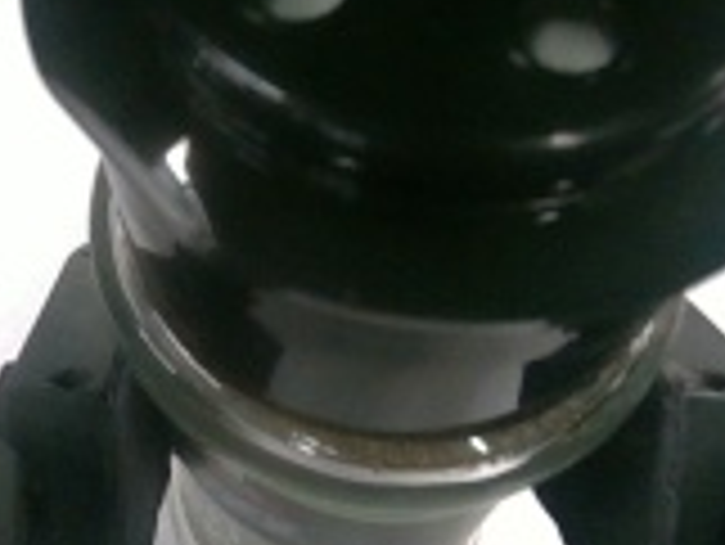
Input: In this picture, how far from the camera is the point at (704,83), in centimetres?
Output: 4.3 centimetres
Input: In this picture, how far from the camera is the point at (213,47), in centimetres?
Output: 4.0 centimetres
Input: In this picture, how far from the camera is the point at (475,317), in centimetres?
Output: 4.1 centimetres
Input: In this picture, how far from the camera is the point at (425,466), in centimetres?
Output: 5.7 centimetres
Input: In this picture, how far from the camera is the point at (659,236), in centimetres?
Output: 4.3 centimetres
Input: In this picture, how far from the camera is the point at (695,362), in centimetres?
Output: 8.1 centimetres
